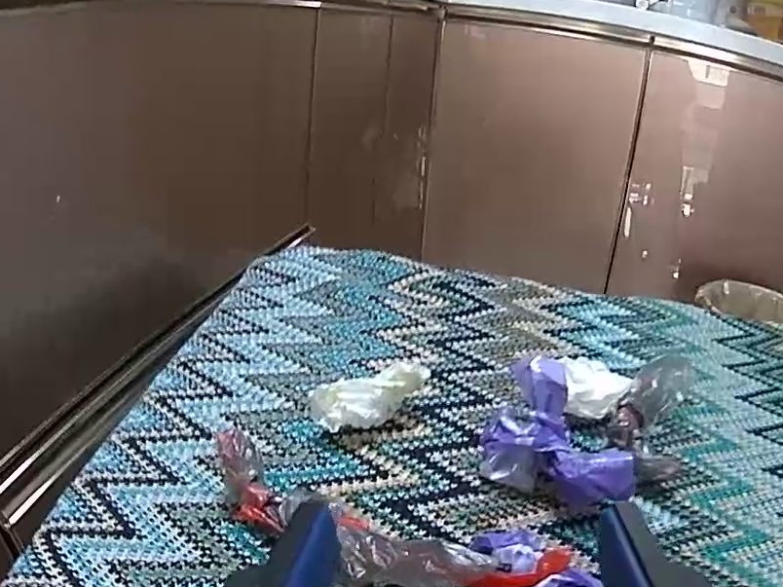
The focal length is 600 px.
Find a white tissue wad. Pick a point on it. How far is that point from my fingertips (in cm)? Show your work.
Where the fingertips would meet: at (467, 512), depth: about 13.1 cm
White tissue wad: at (349, 402), depth: about 34.3 cm
Ahead = object depth - fingertip depth = 34.3 - 13.1 = 21.2 cm
Right of the fingertips: about -6.9 cm
Down from the fingertips: about -0.8 cm
Straight-line distance = sqrt(ahead^2 + right^2 + down^2) = sqrt(21.2^2 + (-6.9)^2 + (-0.8)^2) = 22.3 cm
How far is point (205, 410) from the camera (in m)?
0.36
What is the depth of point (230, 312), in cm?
46.2
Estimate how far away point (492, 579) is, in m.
0.23
